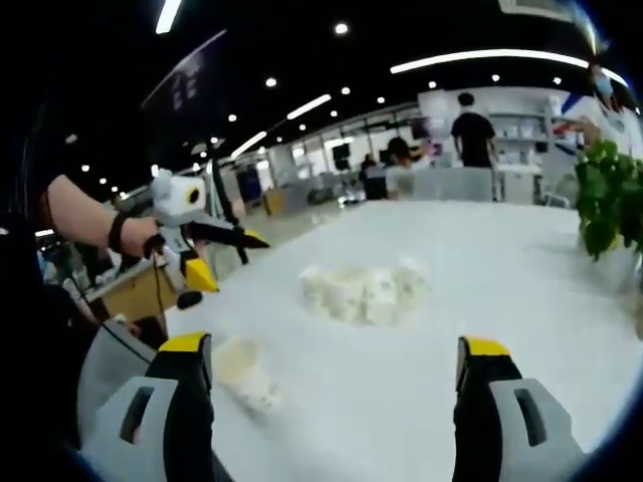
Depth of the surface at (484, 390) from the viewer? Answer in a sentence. The estimated depth of the surface at (484, 390) from the camera is 5.2cm.
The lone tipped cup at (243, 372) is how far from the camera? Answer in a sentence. The z-distance from the camera to the lone tipped cup at (243, 372) is 17.6cm.
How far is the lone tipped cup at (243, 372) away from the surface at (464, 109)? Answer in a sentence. Taking depth into account, the lone tipped cup at (243, 372) and the surface at (464, 109) are 273.1cm apart.
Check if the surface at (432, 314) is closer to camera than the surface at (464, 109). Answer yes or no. Yes.
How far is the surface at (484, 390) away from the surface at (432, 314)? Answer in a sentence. The segment joining the surface at (484, 390) and the surface at (432, 314) has a length of 29.7cm.
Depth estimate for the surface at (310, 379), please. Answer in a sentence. The surface at (310, 379) has a depth from the camera of 25.6cm.
